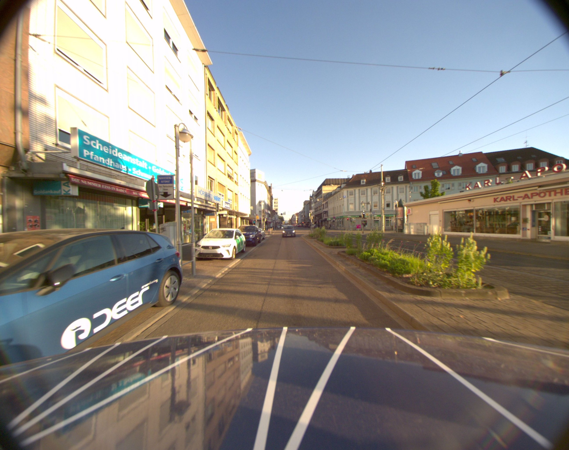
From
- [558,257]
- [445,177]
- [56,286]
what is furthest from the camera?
[445,177]

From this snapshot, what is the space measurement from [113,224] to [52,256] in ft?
27.2

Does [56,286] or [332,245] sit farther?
[332,245]

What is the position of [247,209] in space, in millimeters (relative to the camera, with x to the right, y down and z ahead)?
(-7255, -3426, 37784)

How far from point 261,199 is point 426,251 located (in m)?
64.4

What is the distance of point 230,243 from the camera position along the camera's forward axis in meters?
9.24

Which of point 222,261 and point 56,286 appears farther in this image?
point 222,261

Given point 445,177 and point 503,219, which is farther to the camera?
point 445,177

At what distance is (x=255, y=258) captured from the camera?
10.5m

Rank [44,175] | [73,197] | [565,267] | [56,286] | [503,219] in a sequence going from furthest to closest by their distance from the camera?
[503,219] → [565,267] → [73,197] → [44,175] → [56,286]

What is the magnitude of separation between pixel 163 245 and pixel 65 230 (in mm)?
5767

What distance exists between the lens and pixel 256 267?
8.06 meters

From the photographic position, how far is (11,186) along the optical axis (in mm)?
5297

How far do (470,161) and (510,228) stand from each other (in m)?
42.9

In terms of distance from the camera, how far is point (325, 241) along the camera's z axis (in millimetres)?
14407

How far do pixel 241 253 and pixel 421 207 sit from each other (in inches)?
876

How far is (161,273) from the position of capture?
3.76 metres

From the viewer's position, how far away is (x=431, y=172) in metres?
46.9

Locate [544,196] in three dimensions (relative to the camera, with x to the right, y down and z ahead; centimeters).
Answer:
(1579, -186, 1218)

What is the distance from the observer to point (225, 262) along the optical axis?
9306 mm

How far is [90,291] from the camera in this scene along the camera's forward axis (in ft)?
7.93

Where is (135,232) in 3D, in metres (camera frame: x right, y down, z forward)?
(-7.31, 0.23, 9.73)

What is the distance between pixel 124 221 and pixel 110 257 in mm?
8245
